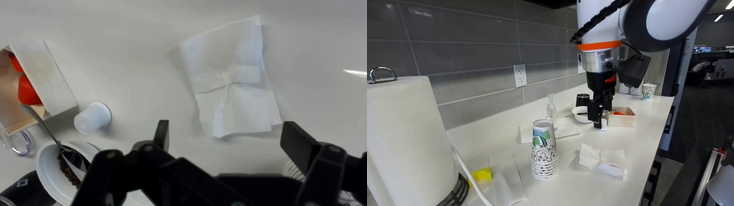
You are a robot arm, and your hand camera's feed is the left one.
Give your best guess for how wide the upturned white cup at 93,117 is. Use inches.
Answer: 1.7 in
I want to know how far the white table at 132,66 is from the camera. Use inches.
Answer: 13.9 in
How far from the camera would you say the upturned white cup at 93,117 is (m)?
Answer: 0.363 m
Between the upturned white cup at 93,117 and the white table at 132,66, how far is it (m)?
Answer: 0.112 m
